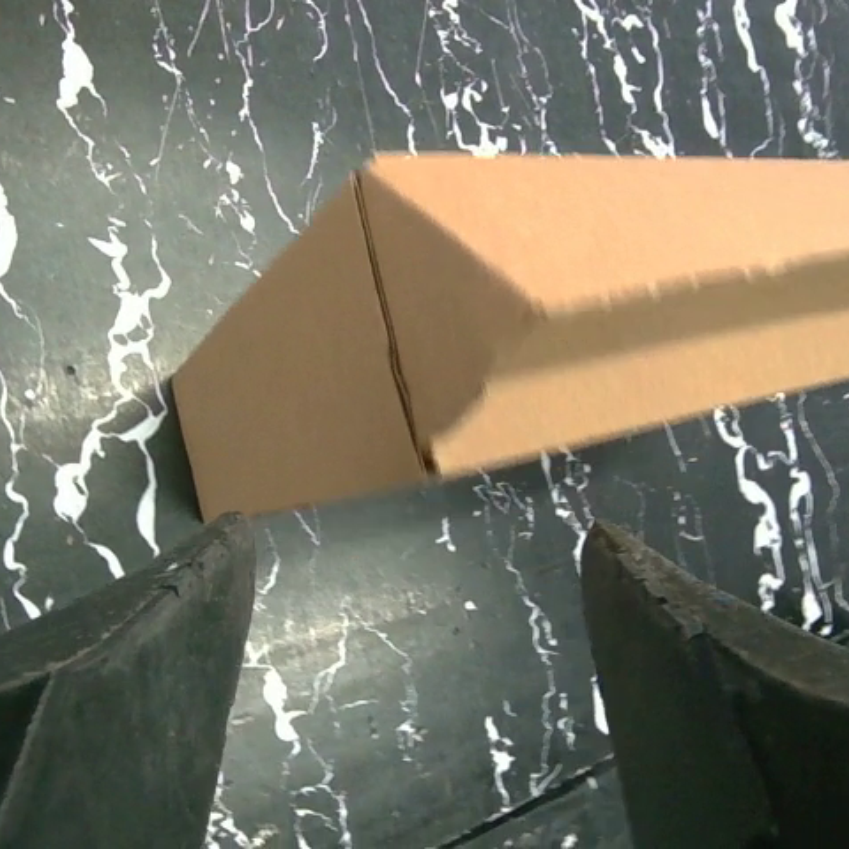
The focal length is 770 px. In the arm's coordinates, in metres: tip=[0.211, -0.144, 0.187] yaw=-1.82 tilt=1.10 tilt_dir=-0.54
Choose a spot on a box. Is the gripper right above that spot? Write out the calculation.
Box: at (510, 308)
Spot straight below the gripper: (196, 531)
Gap right in the image ≈ -0.001 m
Gap up in the image ≈ 0.034 m
Image right, in the arm's axes = (cos(yaw), sin(yaw)) = (cos(-1.82), sin(-1.82)) = (-0.247, -0.969)
Image up, in the arm's axes = (-sin(yaw), cos(yaw)) = (0.969, -0.247)
Move = gap right * image right + gap up * image up = -0.001 * (-0.247, -0.969) + 0.034 * (0.969, -0.247) = (0.033, -0.007) m
Goal = tip + move = (0.211, -0.144) + (0.033, -0.007) = (0.244, -0.151) m
Length of the move = sqrt(0.033^2 + (-0.007)^2) = 0.034 m
Lined up (within 0.02 m)? 0.034 >= 0.02, so no
